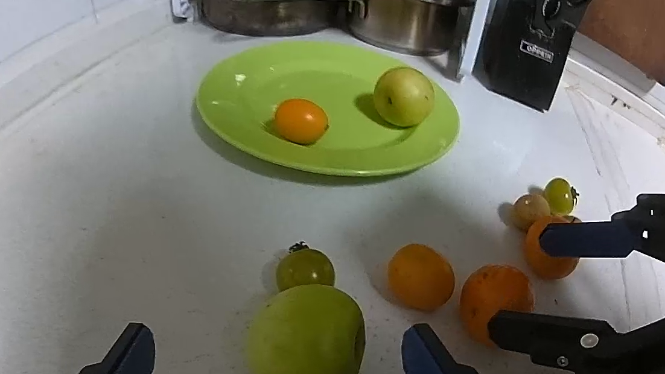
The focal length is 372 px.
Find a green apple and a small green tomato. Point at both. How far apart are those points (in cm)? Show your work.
Green apple: pixel (305, 342), depth ≈ 12.6 cm
Small green tomato: pixel (304, 269), depth ≈ 17.4 cm
Gap across the image ≈ 2.1 cm
Depth gap = 17.4 - 12.6 = 4.8 cm
Distance = √(gap across the image² + depth gap²) = √(2.1² + 4.8²) = 5.2 cm
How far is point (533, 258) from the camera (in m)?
0.19
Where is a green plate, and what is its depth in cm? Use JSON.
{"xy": [428, 156], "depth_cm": 24.2}
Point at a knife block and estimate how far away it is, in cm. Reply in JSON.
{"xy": [533, 35], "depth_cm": 30.0}
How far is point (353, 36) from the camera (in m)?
0.45
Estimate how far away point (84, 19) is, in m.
0.35
